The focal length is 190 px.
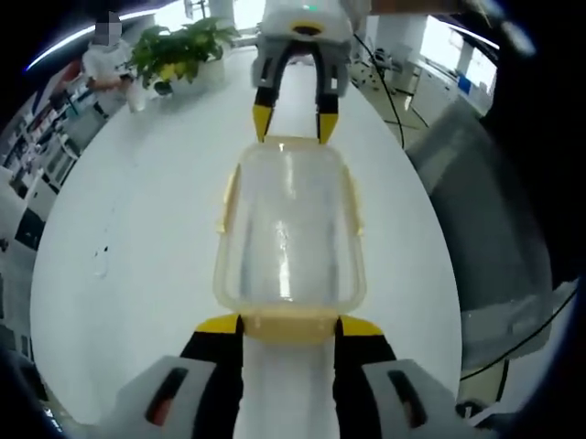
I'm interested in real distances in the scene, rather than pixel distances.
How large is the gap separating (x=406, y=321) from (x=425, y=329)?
0.036 metres

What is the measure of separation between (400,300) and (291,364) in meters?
0.152

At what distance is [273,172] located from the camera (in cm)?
22.0

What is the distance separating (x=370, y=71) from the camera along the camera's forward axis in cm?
241.4

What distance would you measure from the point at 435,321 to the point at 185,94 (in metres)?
0.860

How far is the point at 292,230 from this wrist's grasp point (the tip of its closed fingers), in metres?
0.089

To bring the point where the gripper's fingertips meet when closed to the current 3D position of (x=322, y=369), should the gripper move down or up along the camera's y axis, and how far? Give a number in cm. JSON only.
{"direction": "down", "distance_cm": 10.6}

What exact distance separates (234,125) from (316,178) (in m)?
0.271

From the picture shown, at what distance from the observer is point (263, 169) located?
0.221 m

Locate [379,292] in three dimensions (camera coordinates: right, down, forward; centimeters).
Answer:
(10.8, 8.1, 20.9)

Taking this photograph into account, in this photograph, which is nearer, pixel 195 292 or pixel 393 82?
pixel 195 292

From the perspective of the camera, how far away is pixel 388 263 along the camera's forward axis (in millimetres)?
227

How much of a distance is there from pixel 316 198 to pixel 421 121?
291.7cm

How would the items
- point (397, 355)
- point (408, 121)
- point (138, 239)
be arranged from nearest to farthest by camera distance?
1. point (397, 355)
2. point (138, 239)
3. point (408, 121)

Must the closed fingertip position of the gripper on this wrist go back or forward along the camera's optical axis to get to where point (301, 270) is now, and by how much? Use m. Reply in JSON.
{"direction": "forward", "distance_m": 0.058}

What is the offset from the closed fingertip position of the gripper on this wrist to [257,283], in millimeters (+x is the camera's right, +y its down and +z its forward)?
(-29, 4, 51)

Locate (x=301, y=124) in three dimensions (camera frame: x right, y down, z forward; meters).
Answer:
(0.023, -0.214, 0.369)

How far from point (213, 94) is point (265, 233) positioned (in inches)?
21.99

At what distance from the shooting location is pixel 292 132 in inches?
13.94

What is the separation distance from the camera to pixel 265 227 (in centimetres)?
20.0

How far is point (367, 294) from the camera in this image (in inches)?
8.21

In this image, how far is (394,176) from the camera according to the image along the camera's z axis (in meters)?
0.301

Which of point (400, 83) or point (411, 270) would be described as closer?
point (411, 270)

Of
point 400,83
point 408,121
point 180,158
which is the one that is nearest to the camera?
point 180,158

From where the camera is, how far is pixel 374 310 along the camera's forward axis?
0.652 feet

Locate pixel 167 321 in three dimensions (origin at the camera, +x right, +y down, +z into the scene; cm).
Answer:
(-15.7, 12.1, 18.7)

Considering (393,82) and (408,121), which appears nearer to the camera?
(408,121)
